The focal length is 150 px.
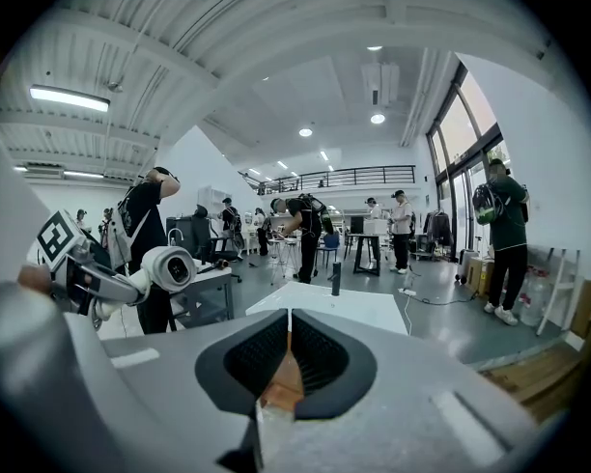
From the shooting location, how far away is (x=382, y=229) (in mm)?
2317

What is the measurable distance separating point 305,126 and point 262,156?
130.51 inches

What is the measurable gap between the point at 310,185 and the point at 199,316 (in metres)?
6.79

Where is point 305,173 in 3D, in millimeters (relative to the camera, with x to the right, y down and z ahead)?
(525, -3226, 7066)

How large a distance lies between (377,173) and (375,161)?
22.92 inches

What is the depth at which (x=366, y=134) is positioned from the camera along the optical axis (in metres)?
5.24

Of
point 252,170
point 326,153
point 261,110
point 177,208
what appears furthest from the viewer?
point 252,170

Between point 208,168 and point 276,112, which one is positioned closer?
point 208,168

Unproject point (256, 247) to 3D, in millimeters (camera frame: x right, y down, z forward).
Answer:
(-1319, 375, 4791)

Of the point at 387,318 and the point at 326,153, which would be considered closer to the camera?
the point at 387,318

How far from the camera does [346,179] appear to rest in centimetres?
610.1

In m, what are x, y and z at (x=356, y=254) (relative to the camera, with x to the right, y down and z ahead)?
(1.169, 0.339, 2.647)

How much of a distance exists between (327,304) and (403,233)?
272.4 centimetres

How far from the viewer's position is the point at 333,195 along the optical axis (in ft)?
20.16

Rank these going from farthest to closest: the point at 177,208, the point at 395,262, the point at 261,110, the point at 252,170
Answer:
1. the point at 252,170
2. the point at 261,110
3. the point at 395,262
4. the point at 177,208

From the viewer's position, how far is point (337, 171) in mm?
6124

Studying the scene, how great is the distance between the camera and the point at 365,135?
5304mm

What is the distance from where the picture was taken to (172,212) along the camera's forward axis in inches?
96.87

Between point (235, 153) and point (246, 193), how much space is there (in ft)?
16.02

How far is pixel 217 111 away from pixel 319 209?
262.21 inches

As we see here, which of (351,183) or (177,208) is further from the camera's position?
(351,183)

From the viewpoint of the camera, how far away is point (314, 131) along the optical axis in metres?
5.71

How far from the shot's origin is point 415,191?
4679 millimetres
